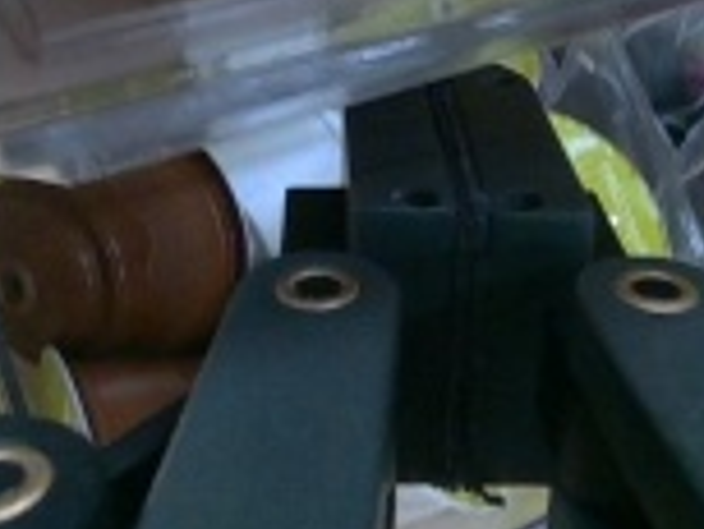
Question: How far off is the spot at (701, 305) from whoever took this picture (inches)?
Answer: 3.0 inches.

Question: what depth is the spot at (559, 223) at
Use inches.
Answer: 3.4 inches.

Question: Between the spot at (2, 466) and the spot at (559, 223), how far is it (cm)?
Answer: 4.8 centimeters.

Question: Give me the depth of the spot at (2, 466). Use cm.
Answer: 6.5 centimeters.

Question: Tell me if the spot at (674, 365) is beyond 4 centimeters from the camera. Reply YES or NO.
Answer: YES.

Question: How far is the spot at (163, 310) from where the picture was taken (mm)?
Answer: 182 millimeters.

